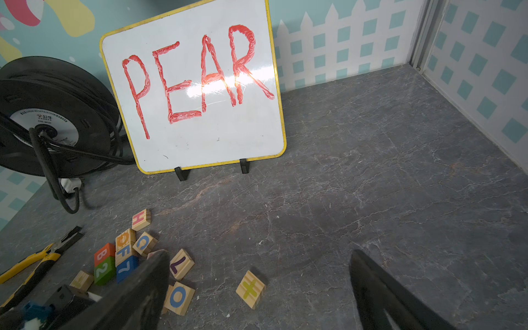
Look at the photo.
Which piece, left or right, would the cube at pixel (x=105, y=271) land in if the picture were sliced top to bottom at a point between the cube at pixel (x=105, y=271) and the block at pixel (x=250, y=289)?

left

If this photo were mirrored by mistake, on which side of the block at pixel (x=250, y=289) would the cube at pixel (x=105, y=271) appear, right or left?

right

